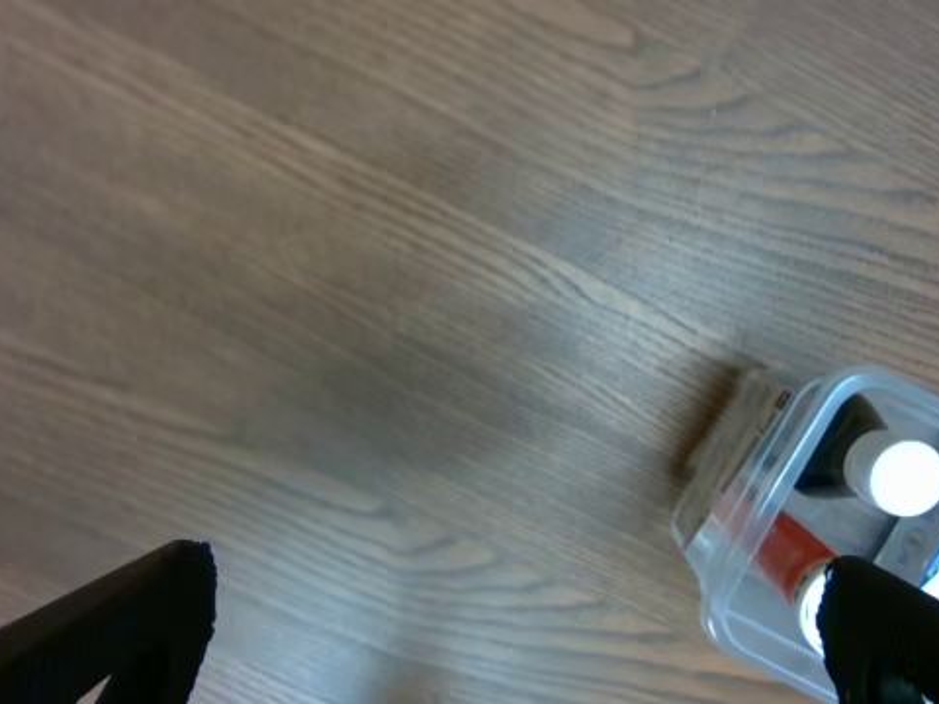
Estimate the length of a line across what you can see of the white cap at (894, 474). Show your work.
Physical size ≈ 2.8 cm
Edges: (878, 508), (911, 441)
Apparent size = √((911 - 878)² + (508 - 441)²) = 75 px
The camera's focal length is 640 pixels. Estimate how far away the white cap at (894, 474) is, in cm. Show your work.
Depth = focal length × physical size / apparent size = 640 × 2.8 / 75 = 23.9 cm
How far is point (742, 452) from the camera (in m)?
0.30
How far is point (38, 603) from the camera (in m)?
0.34
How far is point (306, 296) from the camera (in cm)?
33.3
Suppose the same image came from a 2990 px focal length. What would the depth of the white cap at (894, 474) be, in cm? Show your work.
Depth = focal length × physical size / apparent size = 2990 × 2.8 / 75 = 111.6 cm
